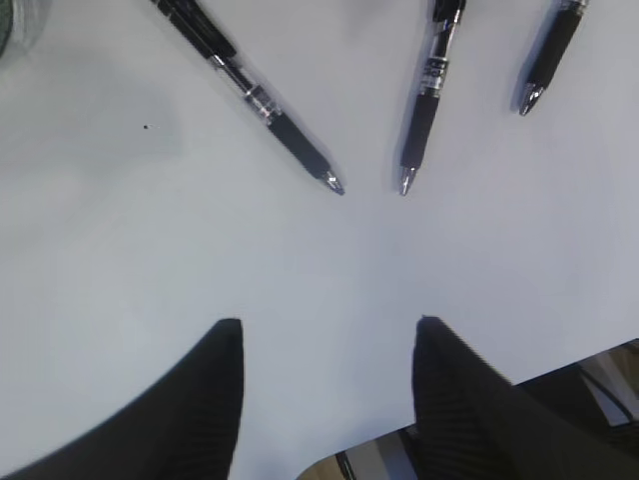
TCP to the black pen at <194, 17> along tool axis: 15 cm.
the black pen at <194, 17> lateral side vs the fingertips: Left.
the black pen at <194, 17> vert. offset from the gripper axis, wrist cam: Up 8 cm.
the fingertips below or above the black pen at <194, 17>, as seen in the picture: Below.
